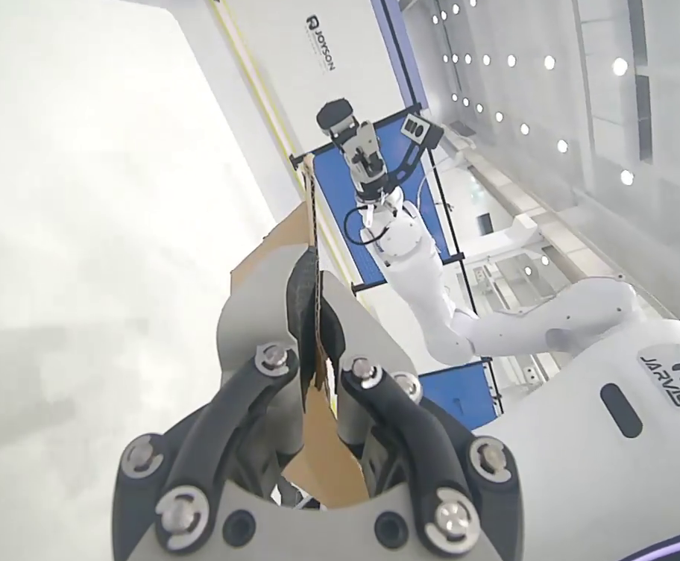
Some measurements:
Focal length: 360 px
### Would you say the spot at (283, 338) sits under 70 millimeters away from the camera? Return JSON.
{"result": false}

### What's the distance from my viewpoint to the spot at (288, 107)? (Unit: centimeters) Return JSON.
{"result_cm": 299.4}

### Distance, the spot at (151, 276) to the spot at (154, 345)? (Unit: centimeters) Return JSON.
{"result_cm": 7.9}

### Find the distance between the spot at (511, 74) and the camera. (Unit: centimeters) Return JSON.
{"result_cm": 639.4}

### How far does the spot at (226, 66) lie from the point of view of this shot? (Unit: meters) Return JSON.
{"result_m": 2.424}

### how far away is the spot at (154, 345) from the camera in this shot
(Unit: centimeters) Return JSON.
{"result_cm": 36.3}

